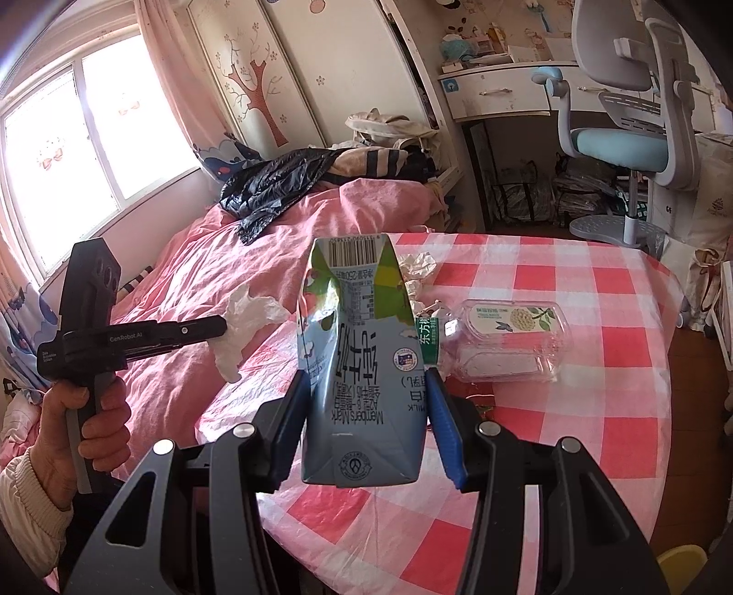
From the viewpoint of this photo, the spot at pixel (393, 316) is 123 mm away.
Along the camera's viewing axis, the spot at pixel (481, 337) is 193 mm out.
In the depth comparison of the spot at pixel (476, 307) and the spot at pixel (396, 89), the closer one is the spot at pixel (476, 307).
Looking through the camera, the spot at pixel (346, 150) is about 779 mm away.
